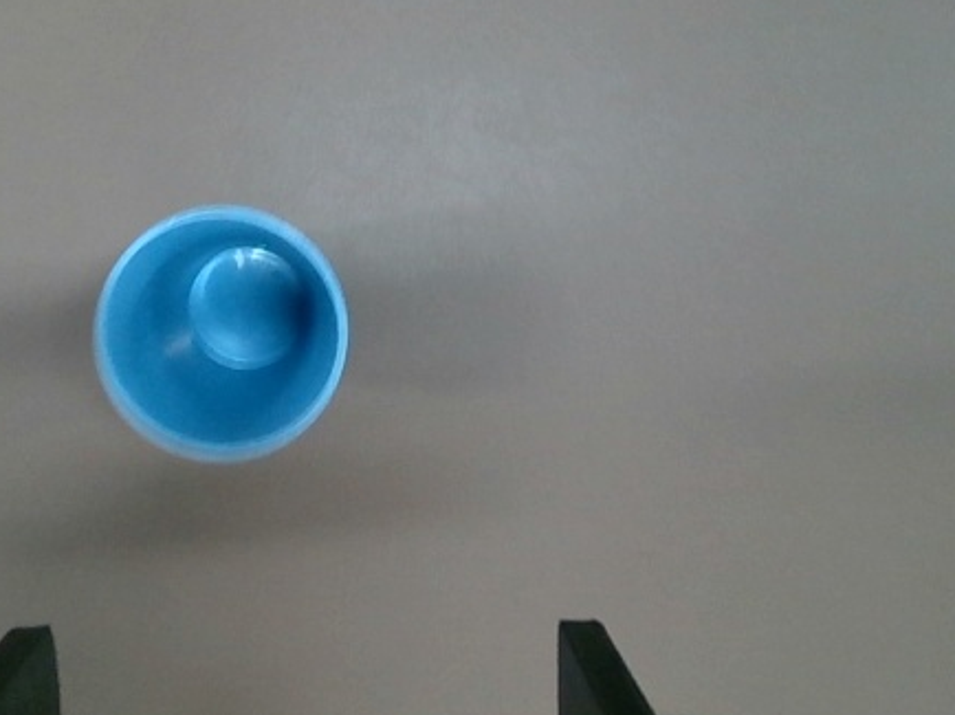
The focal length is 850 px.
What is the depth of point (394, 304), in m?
0.385
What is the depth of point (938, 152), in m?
0.388
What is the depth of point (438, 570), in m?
0.401
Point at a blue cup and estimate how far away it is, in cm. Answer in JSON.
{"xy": [223, 315], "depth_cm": 38.3}
